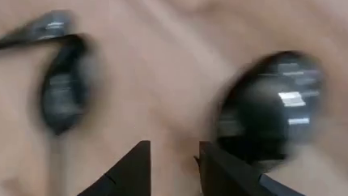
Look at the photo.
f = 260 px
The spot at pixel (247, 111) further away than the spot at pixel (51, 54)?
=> no
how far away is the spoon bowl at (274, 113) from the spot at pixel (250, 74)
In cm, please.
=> 2.4 cm
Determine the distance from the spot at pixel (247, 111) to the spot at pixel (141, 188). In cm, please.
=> 7.8 cm
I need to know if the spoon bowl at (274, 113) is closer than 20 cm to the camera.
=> yes
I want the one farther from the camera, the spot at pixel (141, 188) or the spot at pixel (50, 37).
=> the spot at pixel (50, 37)
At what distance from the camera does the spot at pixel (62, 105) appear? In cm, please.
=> 16.6 cm
